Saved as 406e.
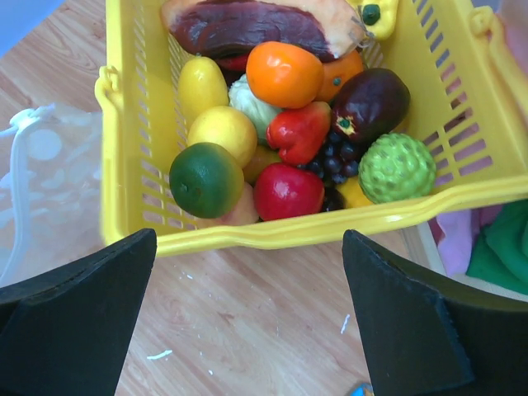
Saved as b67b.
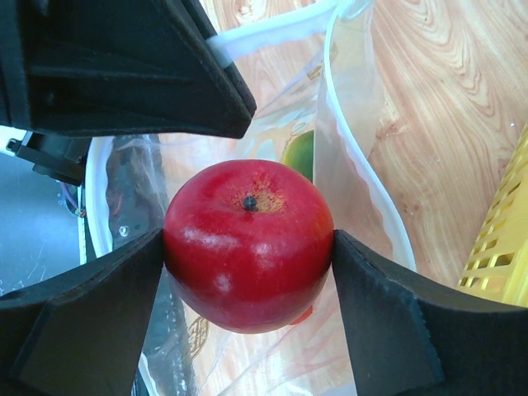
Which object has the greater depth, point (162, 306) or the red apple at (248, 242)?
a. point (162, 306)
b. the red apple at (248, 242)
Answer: a
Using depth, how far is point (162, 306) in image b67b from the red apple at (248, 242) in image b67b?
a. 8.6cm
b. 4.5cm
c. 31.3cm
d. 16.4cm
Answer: c
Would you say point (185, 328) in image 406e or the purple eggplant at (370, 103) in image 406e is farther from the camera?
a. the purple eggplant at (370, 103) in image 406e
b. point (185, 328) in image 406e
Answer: b
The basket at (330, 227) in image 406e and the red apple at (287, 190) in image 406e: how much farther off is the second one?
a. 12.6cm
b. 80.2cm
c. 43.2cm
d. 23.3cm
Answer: a
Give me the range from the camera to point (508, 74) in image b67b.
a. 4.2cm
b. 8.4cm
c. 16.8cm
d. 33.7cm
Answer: d
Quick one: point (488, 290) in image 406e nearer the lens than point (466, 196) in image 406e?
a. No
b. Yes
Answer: a
